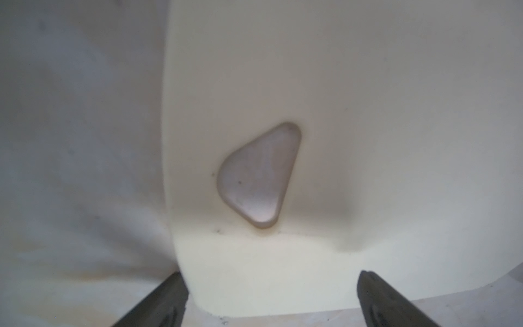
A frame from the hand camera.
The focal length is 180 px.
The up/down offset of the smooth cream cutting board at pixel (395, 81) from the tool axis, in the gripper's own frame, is 3.3 inches up.
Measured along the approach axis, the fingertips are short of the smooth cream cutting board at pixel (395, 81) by 0.3 inches.
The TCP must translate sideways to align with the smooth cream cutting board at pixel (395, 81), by 1.8 inches to the right.
